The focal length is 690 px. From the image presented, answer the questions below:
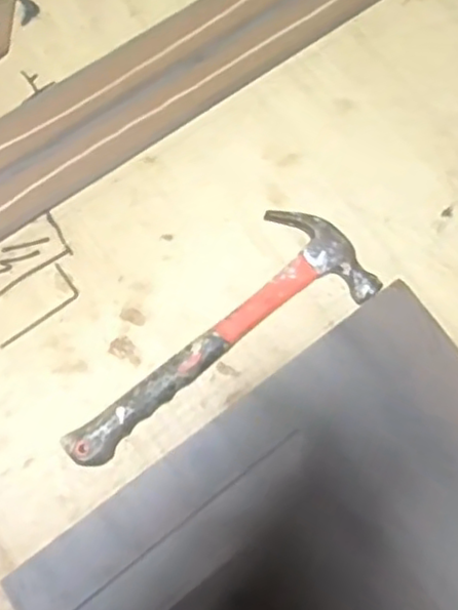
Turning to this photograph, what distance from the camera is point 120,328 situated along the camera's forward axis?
1.798 feet

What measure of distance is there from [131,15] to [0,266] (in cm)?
25.2

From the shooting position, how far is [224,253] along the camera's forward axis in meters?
0.564

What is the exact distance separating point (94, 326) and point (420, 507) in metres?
0.272

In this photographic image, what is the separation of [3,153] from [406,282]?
34.8 cm

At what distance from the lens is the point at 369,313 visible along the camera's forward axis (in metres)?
0.559

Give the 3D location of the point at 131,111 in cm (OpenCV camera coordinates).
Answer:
(-8.3, -16.6, 57.5)

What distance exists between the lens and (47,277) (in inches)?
21.73

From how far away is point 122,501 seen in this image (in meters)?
0.528

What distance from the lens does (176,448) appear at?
53.8 centimetres

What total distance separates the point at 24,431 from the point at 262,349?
0.630 feet

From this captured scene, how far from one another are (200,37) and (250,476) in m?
0.367

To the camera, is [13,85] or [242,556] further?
[13,85]

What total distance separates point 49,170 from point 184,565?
0.318 m

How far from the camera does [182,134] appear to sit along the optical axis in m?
0.577

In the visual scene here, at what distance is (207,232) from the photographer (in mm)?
566

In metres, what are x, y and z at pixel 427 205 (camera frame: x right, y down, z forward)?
(0.167, -0.085, 0.586)

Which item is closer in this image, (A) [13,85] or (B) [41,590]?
(B) [41,590]

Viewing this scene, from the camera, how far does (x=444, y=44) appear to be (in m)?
0.609

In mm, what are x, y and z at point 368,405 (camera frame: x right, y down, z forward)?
(102, 72, 532)
